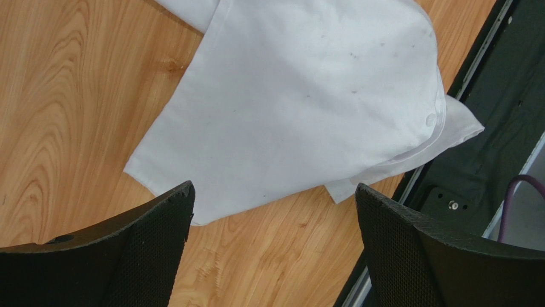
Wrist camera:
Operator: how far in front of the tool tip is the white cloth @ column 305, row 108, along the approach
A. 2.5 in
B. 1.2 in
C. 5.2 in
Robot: C
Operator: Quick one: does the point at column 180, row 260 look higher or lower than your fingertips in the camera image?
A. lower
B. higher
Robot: A
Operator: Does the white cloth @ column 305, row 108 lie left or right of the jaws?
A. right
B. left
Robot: A
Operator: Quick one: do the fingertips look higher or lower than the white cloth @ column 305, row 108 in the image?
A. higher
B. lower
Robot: B
